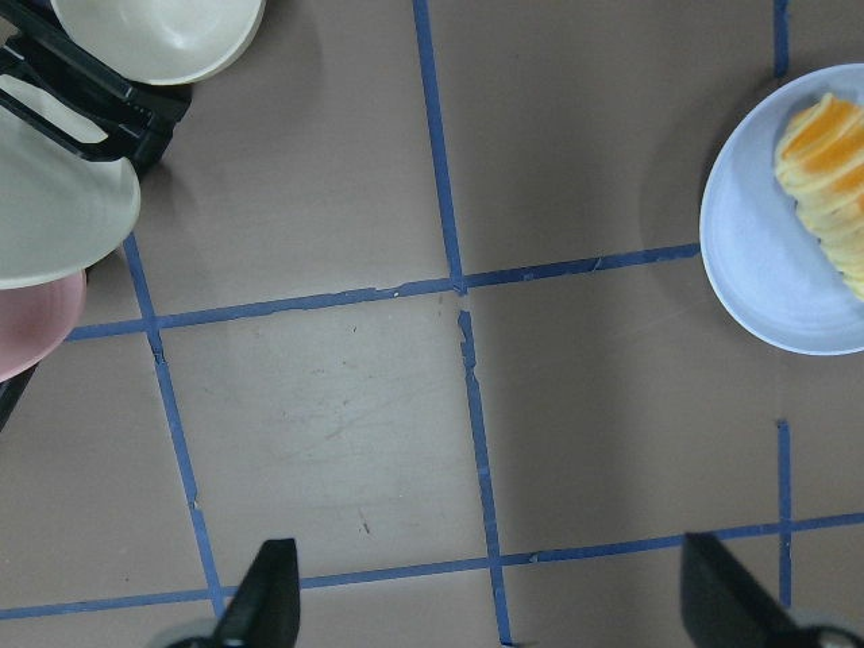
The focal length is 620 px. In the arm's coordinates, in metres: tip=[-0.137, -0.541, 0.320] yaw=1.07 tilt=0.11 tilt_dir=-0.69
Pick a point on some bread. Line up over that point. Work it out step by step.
Bread: at (820, 149)
Going straight down, the gripper lands at: (461, 310)
Error right in the picture ~ 0.232 m
Error up in the picture ~ 0.116 m
Picture right, in the arm's axes = (cos(yaw), sin(yaw)) = (cos(1.07), sin(1.07)) = (0.480, 0.877)
Picture up, in the arm's axes = (-sin(yaw), cos(yaw)) = (-0.877, 0.480)
Move = error right * picture right + error up * picture up = 0.232 * (0.480, 0.877) + 0.116 * (-0.877, 0.480) = (0.010, 0.259) m
Target = tip + move = (-0.137, -0.541) + (0.010, 0.259) = (-0.127, -0.282) m
Distance to move = sqrt(0.010**2 + 0.259**2) = 0.259 m
Lined up before the move (within 0.02 m)? 0.259 >= 0.02, so no
